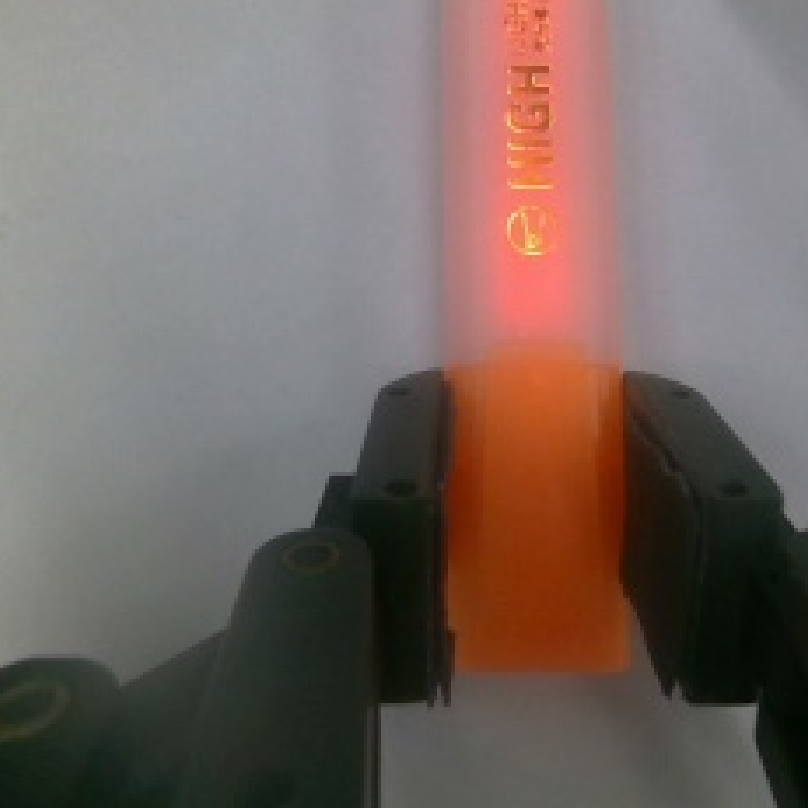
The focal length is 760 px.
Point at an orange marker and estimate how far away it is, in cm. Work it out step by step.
Pixel: (529, 194)
Edge pixels: (449, 321), (613, 319)
Size in pixels = √((613 - 449)² + (321 - 319)²) = 164 px
Actual size ≈ 2.0 cm
Depth = focal length · actual size / size in pixels = 760 · 2.0 / 164 = 9.3 cm
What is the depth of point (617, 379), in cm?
8.8
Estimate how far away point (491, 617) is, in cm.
8.2
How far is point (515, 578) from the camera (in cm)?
8.2
